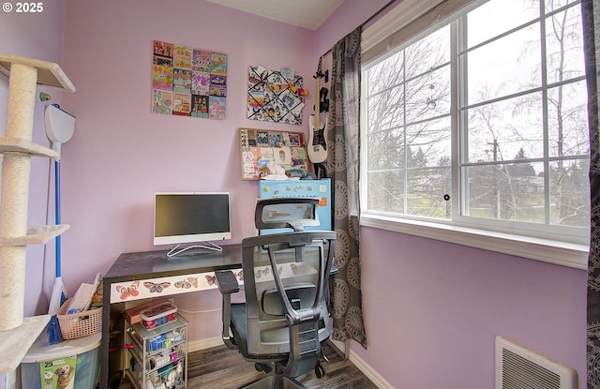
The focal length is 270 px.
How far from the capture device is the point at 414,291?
4.85ft

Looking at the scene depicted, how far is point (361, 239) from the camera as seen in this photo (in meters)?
1.88

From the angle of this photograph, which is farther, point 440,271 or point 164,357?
point 164,357

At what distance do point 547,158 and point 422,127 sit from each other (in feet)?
2.11

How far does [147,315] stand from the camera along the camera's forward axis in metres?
1.66

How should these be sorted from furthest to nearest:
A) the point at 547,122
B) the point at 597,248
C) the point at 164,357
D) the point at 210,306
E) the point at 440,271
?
the point at 210,306 → the point at 164,357 → the point at 440,271 → the point at 547,122 → the point at 597,248

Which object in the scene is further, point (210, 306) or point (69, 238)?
point (210, 306)

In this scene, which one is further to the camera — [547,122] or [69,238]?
[69,238]

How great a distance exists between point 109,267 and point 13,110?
135 centimetres

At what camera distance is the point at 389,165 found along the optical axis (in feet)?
5.97

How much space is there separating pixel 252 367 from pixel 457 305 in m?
1.42

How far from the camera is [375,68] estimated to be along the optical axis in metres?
1.98

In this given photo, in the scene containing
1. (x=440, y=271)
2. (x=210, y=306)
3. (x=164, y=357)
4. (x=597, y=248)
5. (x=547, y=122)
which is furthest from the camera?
(x=210, y=306)

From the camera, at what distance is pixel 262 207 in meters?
1.36

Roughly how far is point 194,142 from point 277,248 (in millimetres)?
1361

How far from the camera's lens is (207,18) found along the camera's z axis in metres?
2.17

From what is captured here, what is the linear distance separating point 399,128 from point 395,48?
484 millimetres

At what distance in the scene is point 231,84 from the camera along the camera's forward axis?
2.25 meters

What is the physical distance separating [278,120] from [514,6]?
1.69 meters

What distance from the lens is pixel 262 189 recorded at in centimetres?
200

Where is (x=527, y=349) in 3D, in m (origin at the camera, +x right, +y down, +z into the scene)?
(0.84, 0.57, 1.00)

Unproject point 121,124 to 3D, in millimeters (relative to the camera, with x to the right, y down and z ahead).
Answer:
(-1275, -502, 1926)

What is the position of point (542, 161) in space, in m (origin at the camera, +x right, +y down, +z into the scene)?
(0.96, -0.13, 1.07)
